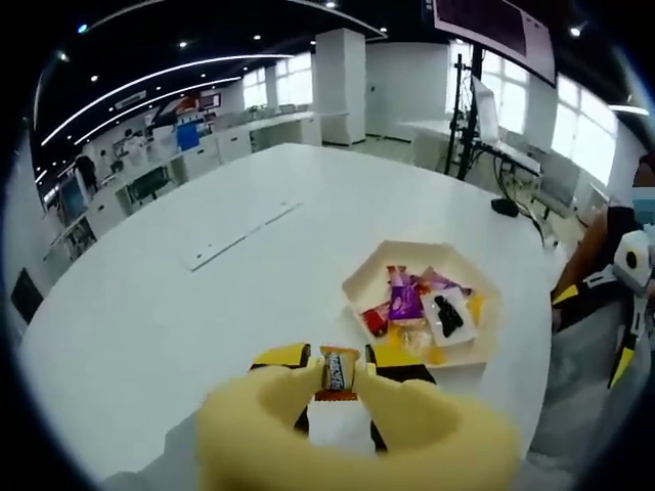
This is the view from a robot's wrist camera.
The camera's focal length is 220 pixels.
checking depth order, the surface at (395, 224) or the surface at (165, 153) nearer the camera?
the surface at (395, 224)
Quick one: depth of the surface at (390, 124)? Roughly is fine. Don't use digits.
thirteen feet
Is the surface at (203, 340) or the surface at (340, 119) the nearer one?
the surface at (203, 340)
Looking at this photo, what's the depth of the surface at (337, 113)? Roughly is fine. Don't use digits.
eleven feet
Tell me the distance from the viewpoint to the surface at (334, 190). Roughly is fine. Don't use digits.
two feet
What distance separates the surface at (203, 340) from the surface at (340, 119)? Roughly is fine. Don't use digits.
fourteen feet
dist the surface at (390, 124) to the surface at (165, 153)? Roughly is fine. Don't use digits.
fourteen feet
